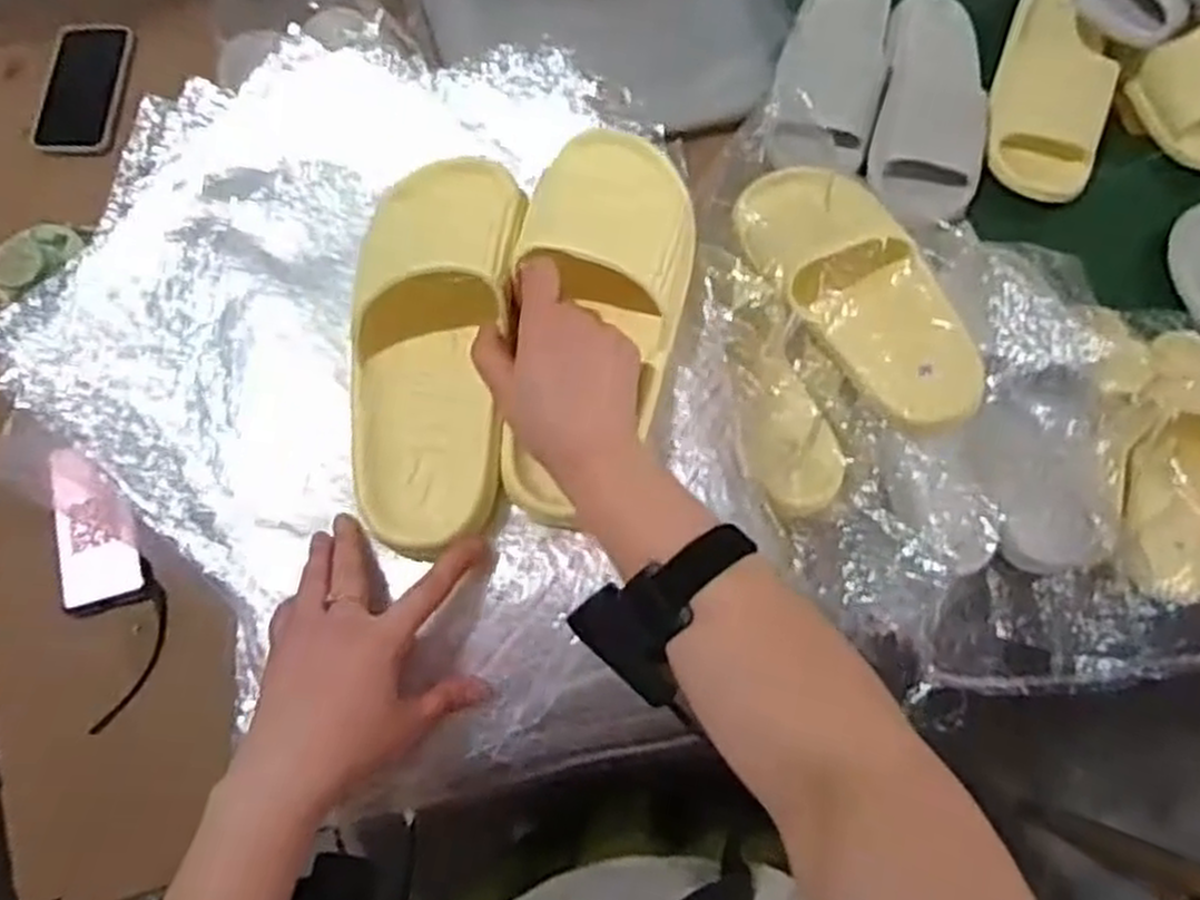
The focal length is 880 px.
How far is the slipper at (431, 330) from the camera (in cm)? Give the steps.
Edge pixels: (454, 158), (416, 560)
Real size across the view ≈ 25.2 cm
Apparent size = √((454 − 416)² + (560 − 158)²) = 404 px
Distance from the camera = focal length × real size ÷ apparent size = 880 × 25.2 ÷ 404 = 54.9 cm
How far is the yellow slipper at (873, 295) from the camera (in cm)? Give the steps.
Edge pixels: (764, 174), (974, 411)
Real size across the view ≈ 23.9 cm
Apparent size = √((974 − 764)² + (411 − 174)²) = 317 px
Distance from the camera = focal length × real size ÷ apparent size = 880 × 23.9 ÷ 317 = 66.3 cm
